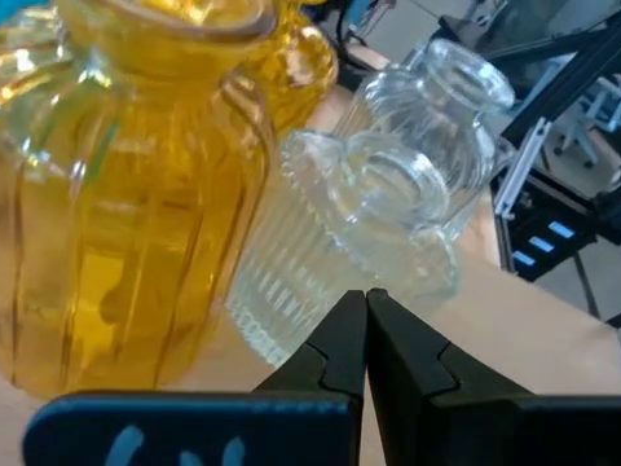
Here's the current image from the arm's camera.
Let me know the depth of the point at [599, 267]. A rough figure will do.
roughly 250 centimetres
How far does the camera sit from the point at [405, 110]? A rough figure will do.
roughly 15 centimetres
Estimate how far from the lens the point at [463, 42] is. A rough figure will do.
roughly 207 centimetres
